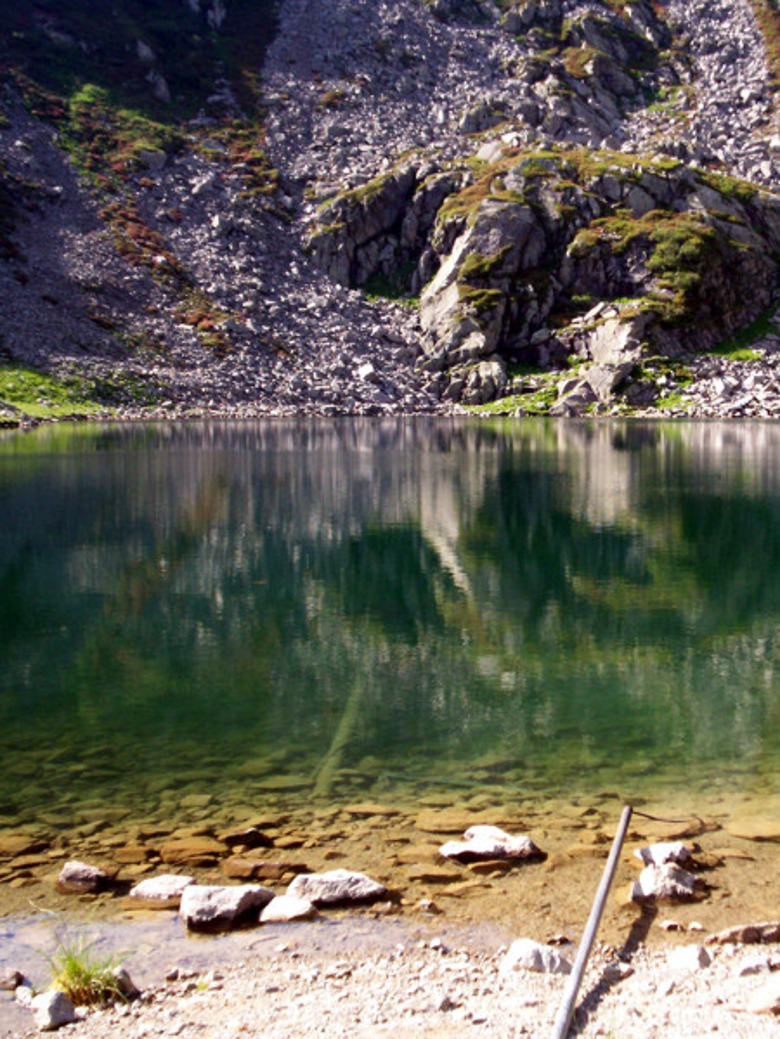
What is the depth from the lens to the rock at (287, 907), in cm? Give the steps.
Edges: (258, 918), (316, 909)
Physical size across the view ≈ 23.7 cm
Apparent size = sqrt((316 - 258)^2 + (918 - 909)^2) = 59 px
Focal length ≈ 1440 px
Depth = focal length * physical size / apparent size = 1440 * 23.7 / 59 = 578.4 cm
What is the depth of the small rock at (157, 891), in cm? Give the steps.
Edges: (129, 897), (194, 878)
Physical size across the view ≈ 28.7 cm
Apparent size = sqrt((194 - 129)^2 + (897 - 878)^2) = 68 px
Depth = focal length * physical size / apparent size = 1440 * 28.7 / 68 = 607.8 cm
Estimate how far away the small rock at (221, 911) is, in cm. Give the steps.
Edges: (180, 899), (272, 899)
Physical size across the view ≈ 36.9 cm
Apparent size = 272 - 180 = 92 px
Depth = focal length * physical size / apparent size = 1440 * 36.9 / 92 = 577.6 cm
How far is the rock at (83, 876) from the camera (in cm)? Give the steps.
Edges: (58, 873), (113, 882)
Physical size across the view ≈ 24.1 cm
Apparent size = sqrt((113 - 58)^2 + (882 - 873)^2) = 56 px
Depth = focal length * physical size / apparent size = 1440 * 24.1 / 56 = 619.7 cm
